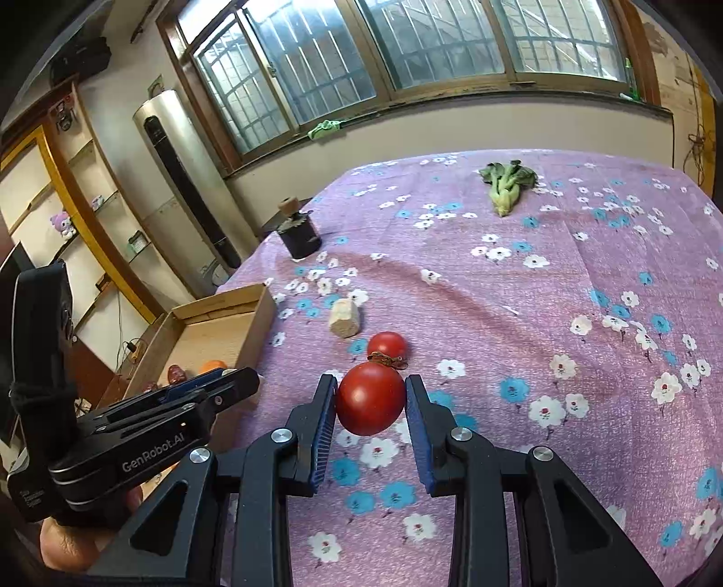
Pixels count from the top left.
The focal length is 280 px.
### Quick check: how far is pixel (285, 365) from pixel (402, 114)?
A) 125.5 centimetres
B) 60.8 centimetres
A)

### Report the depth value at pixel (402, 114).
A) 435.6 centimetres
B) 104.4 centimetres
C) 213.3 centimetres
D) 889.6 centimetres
B)

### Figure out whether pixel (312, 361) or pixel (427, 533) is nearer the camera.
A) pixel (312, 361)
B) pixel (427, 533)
B)

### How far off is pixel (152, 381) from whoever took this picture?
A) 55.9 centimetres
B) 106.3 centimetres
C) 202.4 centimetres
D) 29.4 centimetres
D)

